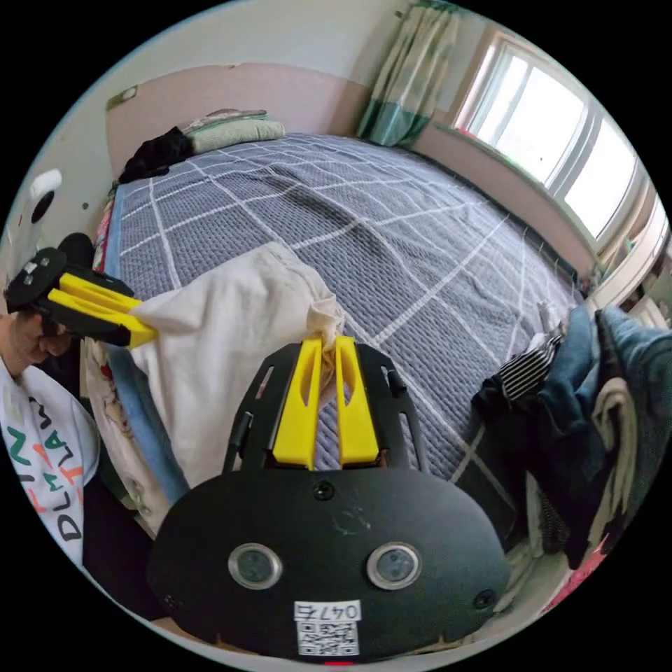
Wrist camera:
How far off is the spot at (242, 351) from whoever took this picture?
16 cm
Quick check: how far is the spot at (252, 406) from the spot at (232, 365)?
9 cm
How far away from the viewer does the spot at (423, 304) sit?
25 cm
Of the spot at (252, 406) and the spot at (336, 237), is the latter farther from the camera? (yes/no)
yes
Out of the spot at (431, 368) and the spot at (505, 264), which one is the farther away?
the spot at (505, 264)
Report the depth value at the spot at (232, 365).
15 cm
